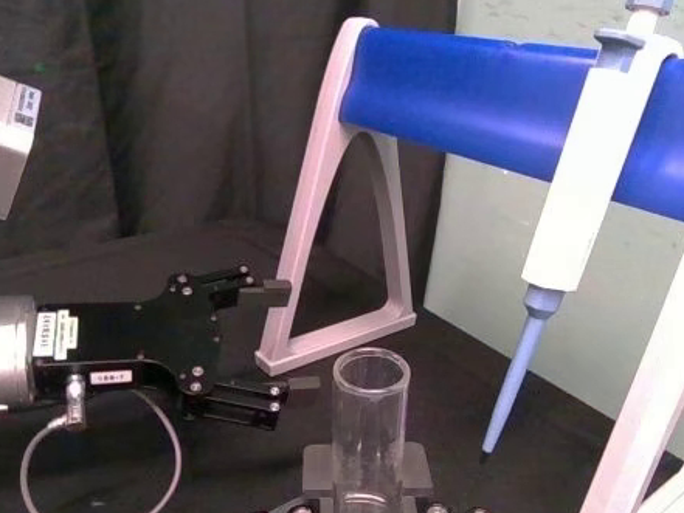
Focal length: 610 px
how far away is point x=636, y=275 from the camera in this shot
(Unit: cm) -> 77.1 centimeters
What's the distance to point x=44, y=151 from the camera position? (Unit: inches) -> 26.3 inches
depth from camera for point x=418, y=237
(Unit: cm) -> 102.8 centimeters
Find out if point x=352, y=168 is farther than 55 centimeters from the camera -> Yes
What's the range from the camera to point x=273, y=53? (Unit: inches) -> 30.8 inches
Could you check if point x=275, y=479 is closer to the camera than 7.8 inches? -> No
